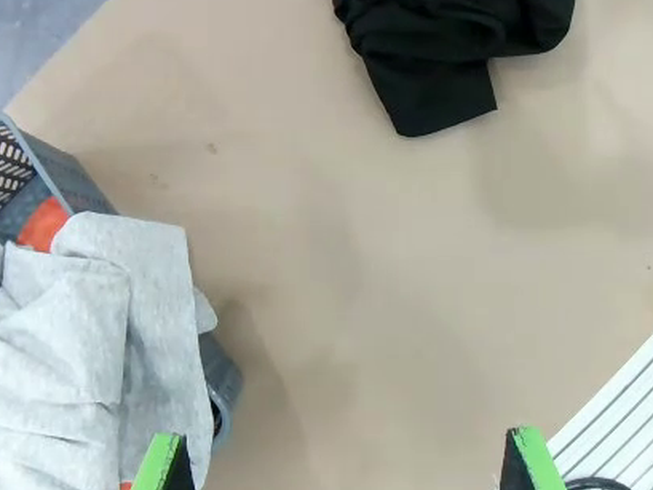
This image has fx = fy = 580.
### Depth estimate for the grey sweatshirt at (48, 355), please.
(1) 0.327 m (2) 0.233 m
1

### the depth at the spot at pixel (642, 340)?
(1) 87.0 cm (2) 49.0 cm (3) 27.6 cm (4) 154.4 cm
2

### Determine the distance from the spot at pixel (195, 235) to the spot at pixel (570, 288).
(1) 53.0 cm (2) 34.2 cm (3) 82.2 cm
2

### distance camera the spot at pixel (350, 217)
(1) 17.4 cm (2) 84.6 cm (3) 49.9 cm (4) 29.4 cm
3

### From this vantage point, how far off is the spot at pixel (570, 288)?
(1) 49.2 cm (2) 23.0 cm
1

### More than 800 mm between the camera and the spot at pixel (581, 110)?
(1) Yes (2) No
2

